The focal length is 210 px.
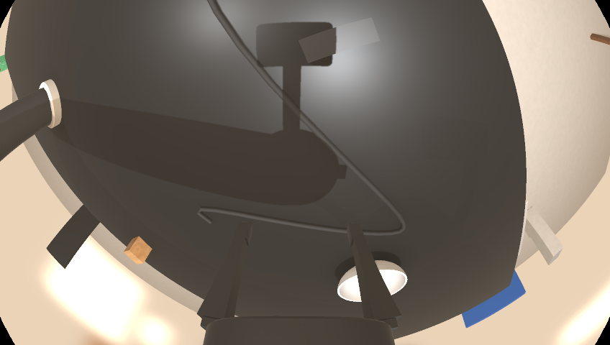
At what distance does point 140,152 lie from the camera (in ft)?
0.688

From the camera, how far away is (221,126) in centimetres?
18.9

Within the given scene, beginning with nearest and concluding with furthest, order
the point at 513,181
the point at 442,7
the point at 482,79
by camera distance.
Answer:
the point at 442,7 < the point at 482,79 < the point at 513,181

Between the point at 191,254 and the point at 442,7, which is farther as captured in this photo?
the point at 191,254

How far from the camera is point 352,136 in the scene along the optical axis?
0.188 meters

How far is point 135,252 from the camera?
29.0 cm

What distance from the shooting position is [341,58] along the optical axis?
0.498 feet

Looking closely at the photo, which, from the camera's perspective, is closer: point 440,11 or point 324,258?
point 440,11

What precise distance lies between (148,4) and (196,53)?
0.089m

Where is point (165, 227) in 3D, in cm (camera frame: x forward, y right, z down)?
(28.3, -22.9, 9.0)

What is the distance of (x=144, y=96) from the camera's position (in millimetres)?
172

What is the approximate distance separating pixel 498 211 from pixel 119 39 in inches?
22.21

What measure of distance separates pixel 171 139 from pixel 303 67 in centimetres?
16.0

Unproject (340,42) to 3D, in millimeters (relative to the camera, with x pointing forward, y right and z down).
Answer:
(133, 26, -96)

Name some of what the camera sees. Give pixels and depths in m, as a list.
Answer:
- block (339, 39): 0.132 m
- cube (137, 250): 0.296 m
- bowl (388, 277): 0.300 m

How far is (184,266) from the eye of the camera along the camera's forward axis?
0.345 meters

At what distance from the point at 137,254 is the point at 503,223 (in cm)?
67.9

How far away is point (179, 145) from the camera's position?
202 millimetres
